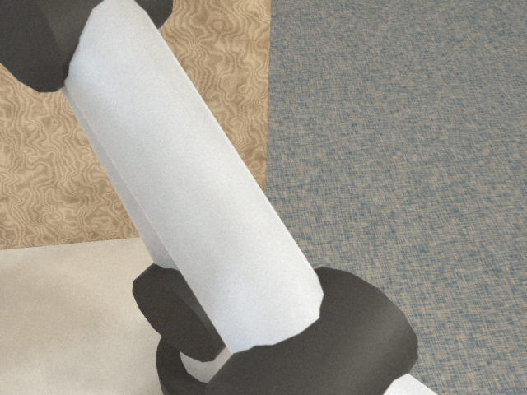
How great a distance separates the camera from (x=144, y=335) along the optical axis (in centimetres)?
58.9

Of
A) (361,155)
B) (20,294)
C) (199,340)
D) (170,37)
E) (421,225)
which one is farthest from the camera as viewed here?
(361,155)

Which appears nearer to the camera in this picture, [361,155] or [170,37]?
[170,37]

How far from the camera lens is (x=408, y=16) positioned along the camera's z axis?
2.520m

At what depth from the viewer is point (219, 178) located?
321mm

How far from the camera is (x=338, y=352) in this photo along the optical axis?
0.992ft

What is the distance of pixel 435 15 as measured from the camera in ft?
8.311

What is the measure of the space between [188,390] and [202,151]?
10.45 inches

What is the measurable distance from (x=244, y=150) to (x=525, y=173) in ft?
5.045

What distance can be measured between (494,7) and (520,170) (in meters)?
0.979

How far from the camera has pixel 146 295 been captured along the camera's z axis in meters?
0.444

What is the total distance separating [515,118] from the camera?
6.857ft

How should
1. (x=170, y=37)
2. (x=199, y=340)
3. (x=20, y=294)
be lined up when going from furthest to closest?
(x=20, y=294)
(x=170, y=37)
(x=199, y=340)

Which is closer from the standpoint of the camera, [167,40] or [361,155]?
[167,40]

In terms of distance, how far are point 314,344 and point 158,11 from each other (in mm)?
211

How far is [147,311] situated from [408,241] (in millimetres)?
1339

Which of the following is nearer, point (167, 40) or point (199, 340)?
point (199, 340)

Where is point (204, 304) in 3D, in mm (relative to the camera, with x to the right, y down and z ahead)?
(-30, 56, 326)

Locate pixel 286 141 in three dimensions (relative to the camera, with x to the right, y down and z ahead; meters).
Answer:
(0.071, -0.178, 1.987)

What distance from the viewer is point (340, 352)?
30.3 cm

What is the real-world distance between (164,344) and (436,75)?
192.7cm

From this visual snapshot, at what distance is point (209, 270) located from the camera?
1.037 ft

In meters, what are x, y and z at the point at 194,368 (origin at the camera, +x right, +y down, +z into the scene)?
(-0.056, 0.138, 0.510)
